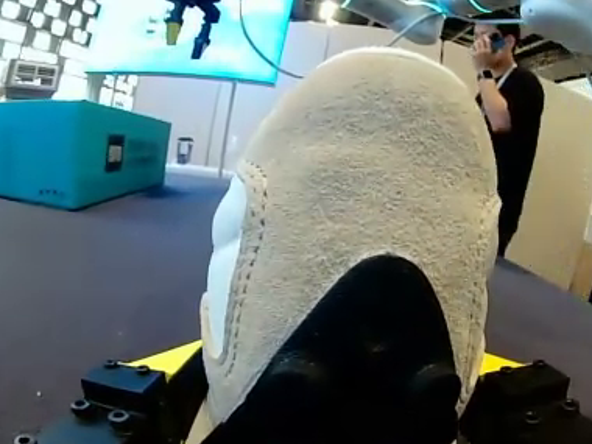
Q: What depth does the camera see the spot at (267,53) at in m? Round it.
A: ~1.4 m
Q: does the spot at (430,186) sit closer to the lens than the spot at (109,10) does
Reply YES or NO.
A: YES
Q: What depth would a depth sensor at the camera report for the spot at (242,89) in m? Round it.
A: ~2.2 m
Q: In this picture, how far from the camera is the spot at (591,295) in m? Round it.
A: ~1.7 m
